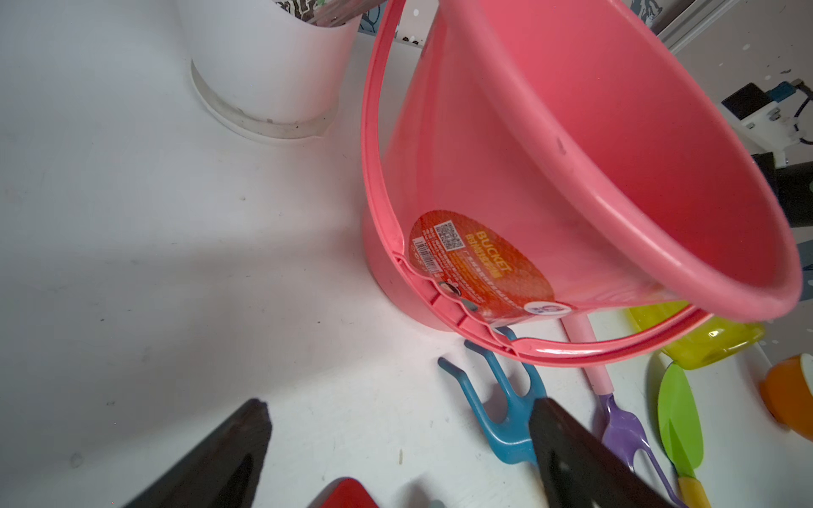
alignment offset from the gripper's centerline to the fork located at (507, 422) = 7.9 cm right; 11.9 cm down.
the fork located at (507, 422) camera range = 21.5 cm.
